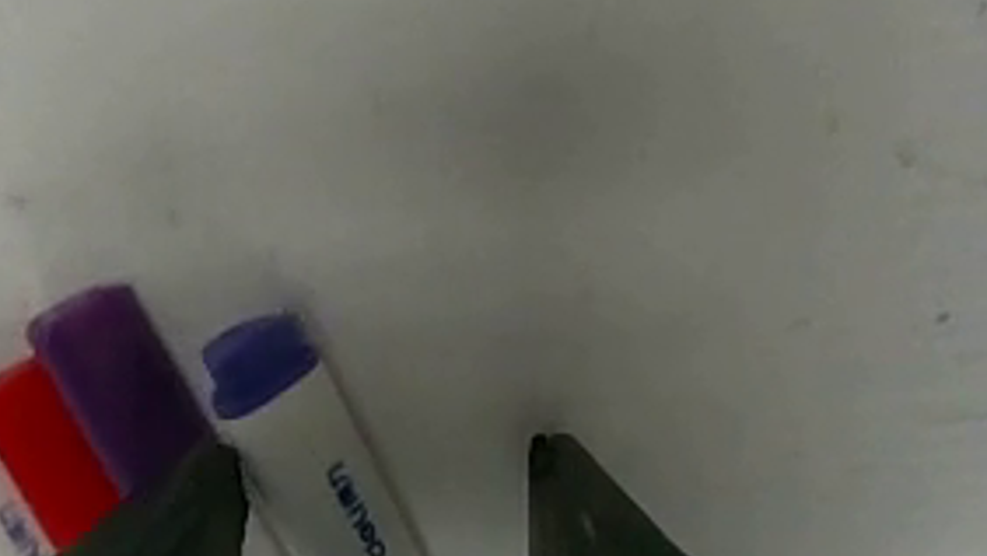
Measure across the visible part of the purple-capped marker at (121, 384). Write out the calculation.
Physical size ~ 1.2 cm
Endpoints: (75, 412), (168, 356)
Apparent size = sqrt((168 - 75)**2 + (412 - 356)**2) = 109 px
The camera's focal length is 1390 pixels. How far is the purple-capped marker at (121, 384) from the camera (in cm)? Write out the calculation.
Distance = focal length * physical size / apparent size = 1390 * 1.2 / 109 = 15.3 cm
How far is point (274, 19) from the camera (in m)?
0.138
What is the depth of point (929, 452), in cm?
13.7
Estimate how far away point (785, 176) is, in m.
0.129
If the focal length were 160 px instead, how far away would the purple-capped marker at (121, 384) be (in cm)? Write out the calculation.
Distance = focal length * physical size / apparent size = 160 * 1.2 / 109 = 1.8 cm
